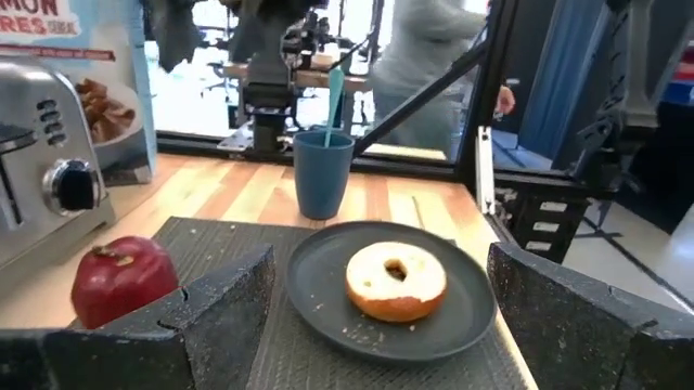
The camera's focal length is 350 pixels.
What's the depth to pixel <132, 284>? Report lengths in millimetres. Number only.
223
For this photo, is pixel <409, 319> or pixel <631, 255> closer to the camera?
pixel <409, 319>
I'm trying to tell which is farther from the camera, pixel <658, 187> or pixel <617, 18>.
pixel <658, 187>
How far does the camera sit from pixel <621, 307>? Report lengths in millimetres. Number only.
65
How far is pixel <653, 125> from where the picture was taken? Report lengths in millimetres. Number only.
566
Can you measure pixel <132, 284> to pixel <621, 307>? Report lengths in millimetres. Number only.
250
